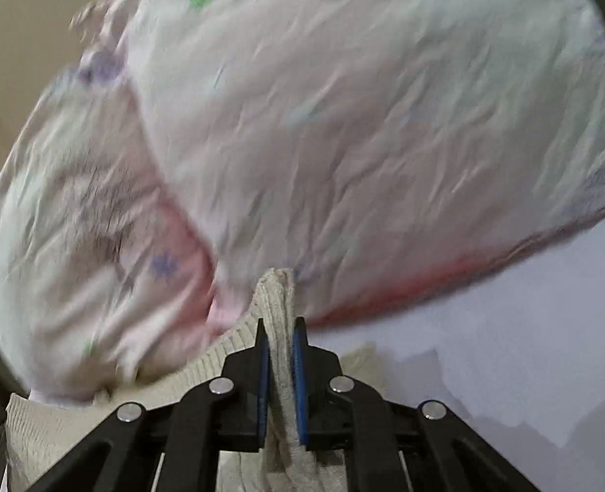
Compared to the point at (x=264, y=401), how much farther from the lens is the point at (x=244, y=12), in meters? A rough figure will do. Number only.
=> 0.07
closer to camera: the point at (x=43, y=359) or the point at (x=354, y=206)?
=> point at (x=354, y=206)
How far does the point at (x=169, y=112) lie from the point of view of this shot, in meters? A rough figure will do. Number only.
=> 0.17
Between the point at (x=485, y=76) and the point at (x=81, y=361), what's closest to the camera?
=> point at (x=485, y=76)
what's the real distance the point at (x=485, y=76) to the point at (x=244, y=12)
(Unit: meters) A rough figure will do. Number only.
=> 0.15
